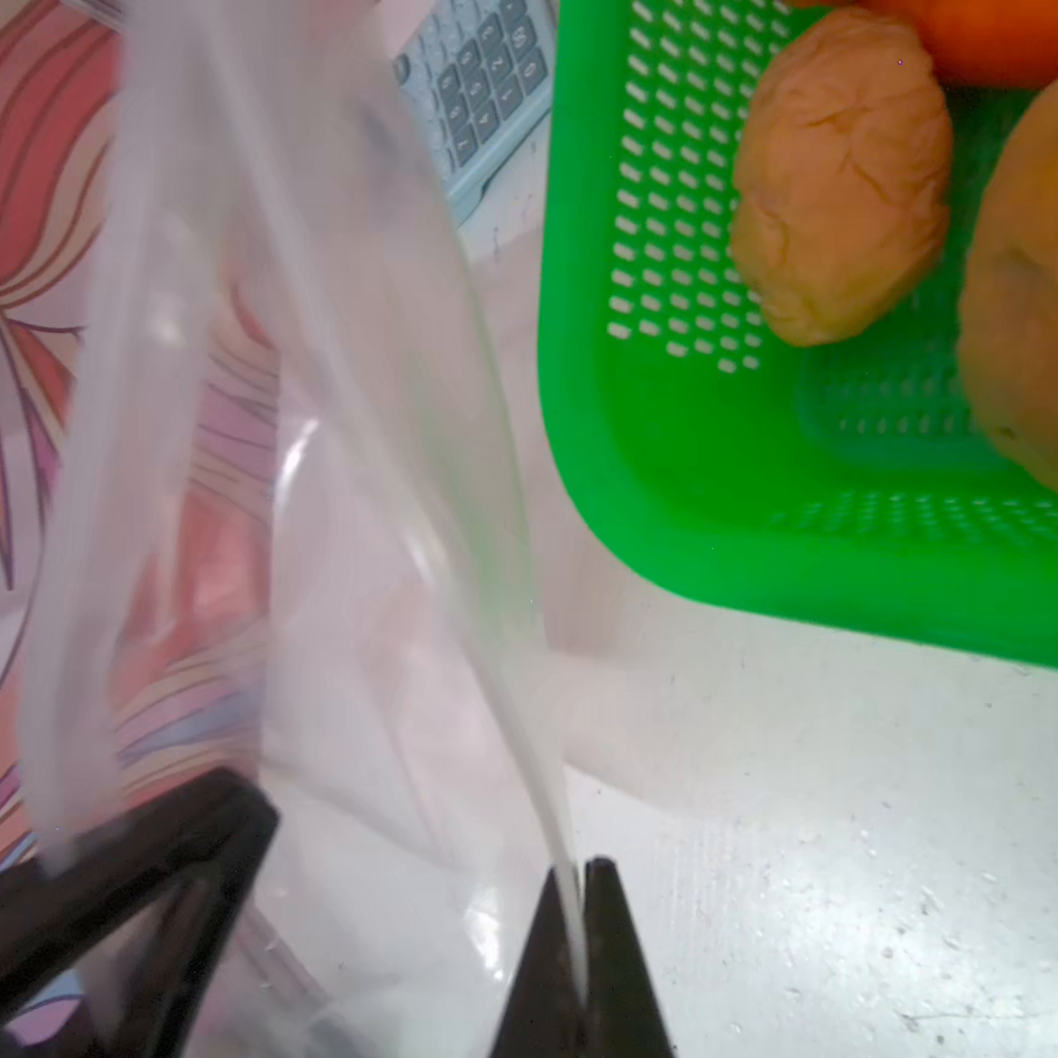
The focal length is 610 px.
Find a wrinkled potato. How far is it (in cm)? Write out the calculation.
Position in the image: (844, 149)
Edges: (735, 171), (947, 184)
Size in the image = sqrt((947 - 735)^2 + (184 - 171)^2) = 212 px
Physical size ≈ 5.7 cm
Depth = focal length * physical size / size in the image = 610 * 5.7 / 212 = 16.4 cm
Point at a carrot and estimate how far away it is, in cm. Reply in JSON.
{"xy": [1002, 51], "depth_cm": 16.0}
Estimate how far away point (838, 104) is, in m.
0.162
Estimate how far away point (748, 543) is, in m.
0.140
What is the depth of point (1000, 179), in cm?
13.8
